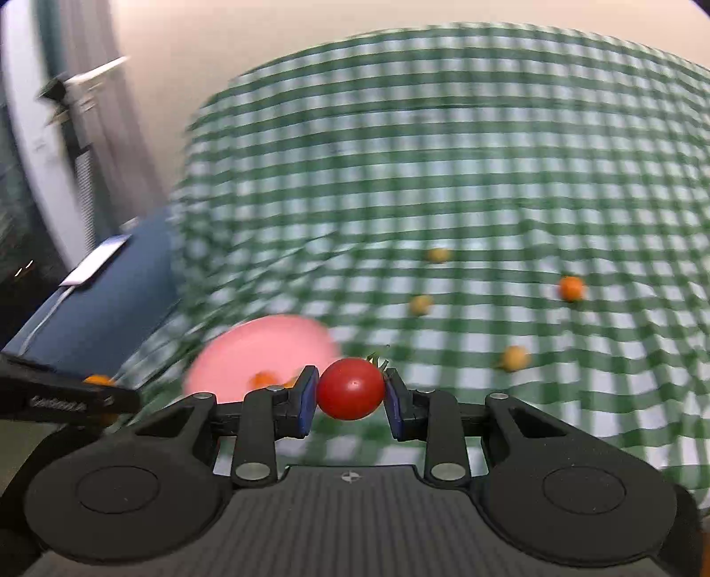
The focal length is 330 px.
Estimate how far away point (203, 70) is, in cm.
77.5
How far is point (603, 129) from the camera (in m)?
0.479
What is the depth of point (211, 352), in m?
0.433
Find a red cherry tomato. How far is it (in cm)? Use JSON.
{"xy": [351, 389], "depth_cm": 11.9}
